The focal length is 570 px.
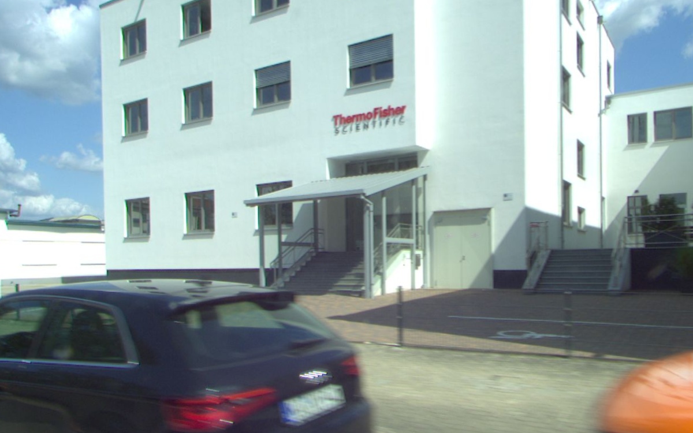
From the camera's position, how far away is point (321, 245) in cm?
2130

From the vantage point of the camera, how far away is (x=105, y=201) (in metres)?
28.6

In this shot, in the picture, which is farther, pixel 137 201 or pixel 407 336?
pixel 137 201

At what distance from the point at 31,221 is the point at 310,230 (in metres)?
23.1

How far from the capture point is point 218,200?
24397 mm

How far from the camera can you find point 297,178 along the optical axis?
22.1m

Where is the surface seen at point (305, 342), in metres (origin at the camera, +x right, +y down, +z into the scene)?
(-0.23, 0.68, 3.14)

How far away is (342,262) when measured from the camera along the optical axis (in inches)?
762

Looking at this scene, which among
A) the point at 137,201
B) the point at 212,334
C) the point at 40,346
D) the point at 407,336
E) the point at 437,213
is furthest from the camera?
the point at 137,201

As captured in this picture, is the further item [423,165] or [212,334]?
[423,165]

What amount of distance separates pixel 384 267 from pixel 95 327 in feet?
45.6

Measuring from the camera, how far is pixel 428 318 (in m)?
11.8

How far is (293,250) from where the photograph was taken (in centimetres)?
1948

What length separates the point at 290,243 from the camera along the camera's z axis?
1971 centimetres

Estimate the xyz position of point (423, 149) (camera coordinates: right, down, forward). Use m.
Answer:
(2.67, -2.22, 19.94)

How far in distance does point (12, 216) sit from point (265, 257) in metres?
20.6

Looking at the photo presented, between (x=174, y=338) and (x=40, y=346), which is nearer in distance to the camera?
(x=174, y=338)

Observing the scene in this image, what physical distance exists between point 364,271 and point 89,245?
2837 centimetres

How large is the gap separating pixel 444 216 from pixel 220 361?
16005 millimetres

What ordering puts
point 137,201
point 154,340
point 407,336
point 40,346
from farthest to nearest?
point 137,201, point 407,336, point 40,346, point 154,340

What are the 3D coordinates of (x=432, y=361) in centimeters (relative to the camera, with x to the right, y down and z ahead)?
(118, 188, 756)

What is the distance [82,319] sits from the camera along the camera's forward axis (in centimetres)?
346

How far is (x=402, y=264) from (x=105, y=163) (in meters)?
17.8
